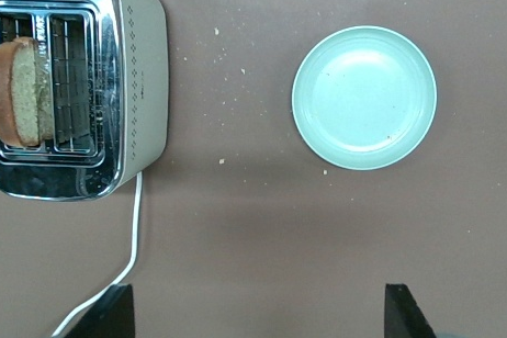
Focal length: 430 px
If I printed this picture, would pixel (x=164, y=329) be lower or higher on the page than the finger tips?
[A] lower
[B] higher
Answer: A
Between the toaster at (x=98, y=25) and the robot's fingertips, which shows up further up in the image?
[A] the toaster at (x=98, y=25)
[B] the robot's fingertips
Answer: A
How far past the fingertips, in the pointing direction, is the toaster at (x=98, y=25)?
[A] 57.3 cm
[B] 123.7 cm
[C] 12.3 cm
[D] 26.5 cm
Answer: D
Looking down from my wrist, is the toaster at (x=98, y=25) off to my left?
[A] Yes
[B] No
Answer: A
